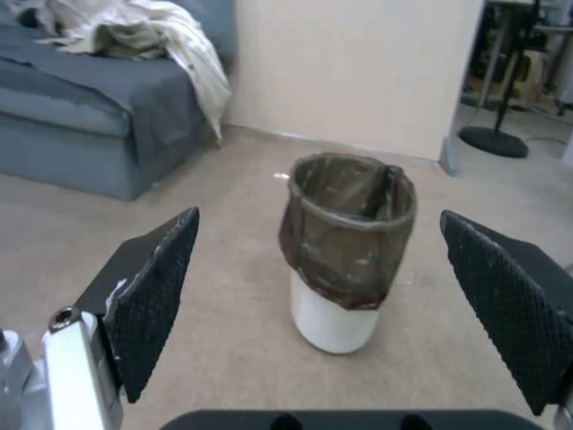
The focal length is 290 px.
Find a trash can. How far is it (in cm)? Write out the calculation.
Pixel: (351, 270)
Edge pixels: (279, 242), (399, 264)
Size in the image = sqrt((399 - 279)**2 + (264 - 242)**2) = 122 px
Physical size ~ 22.7 cm
Depth = focal length * physical size / size in the image = 290 * 22.7 / 122 = 54.0 cm
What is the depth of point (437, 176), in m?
1.36
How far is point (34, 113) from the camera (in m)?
0.83
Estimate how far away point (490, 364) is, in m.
0.60
